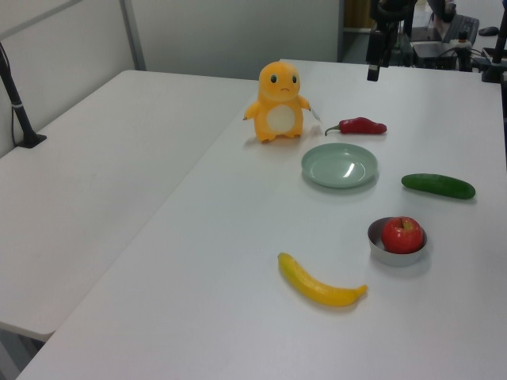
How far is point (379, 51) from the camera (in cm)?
93.4
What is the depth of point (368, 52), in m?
0.94
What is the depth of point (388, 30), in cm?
95.9
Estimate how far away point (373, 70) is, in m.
0.97
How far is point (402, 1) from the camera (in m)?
0.92
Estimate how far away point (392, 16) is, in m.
0.93
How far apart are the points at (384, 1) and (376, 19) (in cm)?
3.4
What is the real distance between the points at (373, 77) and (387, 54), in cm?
10.1
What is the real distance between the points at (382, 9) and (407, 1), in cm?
5.1
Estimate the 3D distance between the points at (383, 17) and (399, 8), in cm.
3.3
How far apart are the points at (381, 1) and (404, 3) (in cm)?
4.4
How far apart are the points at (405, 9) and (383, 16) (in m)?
0.05
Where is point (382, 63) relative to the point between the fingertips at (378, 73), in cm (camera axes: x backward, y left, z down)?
-3.0, -1.6, -2.8
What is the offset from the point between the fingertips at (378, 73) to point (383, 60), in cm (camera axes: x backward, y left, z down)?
-2.5, -1.7, -3.4
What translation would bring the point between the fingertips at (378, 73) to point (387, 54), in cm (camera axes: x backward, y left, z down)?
-1.4, -2.4, -4.4
